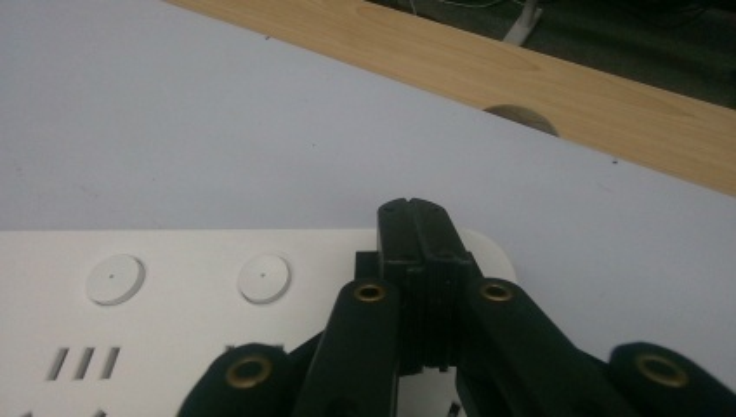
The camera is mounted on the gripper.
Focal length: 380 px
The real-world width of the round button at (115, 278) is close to 1.5 centimeters.
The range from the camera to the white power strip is 10.3 centimeters.
